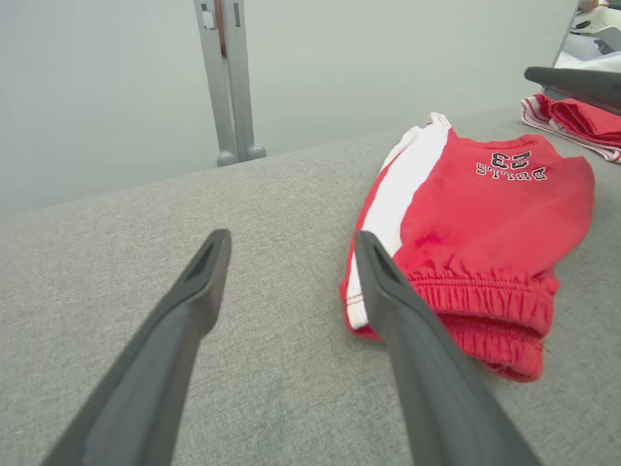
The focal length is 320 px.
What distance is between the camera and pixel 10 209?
1.691 ft

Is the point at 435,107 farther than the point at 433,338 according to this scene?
Yes

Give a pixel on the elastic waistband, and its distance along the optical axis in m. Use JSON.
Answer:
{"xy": [484, 311], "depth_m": 0.150}

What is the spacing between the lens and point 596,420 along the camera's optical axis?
6.71 inches

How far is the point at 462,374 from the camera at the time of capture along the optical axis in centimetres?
6.7

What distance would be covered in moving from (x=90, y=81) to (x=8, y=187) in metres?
0.245

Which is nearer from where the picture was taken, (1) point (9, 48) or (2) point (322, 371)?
(2) point (322, 371)

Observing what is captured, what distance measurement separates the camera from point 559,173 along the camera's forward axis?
0.917 ft

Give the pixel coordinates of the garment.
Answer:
(490,213)

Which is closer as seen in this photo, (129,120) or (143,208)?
(143,208)

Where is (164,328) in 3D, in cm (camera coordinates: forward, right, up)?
(6.6, -3.2, -2.1)

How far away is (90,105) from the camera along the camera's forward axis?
0.484 m

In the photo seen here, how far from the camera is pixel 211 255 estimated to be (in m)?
0.090

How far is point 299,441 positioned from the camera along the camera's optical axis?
153mm

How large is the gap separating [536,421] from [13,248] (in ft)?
1.258

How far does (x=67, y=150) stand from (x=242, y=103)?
1.076 ft

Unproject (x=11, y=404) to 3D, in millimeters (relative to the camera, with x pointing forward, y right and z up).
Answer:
(153, -162, -94)

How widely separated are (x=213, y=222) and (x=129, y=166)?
42.3cm

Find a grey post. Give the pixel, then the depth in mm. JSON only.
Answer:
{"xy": [228, 78], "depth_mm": 567}

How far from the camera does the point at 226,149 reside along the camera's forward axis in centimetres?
65.0
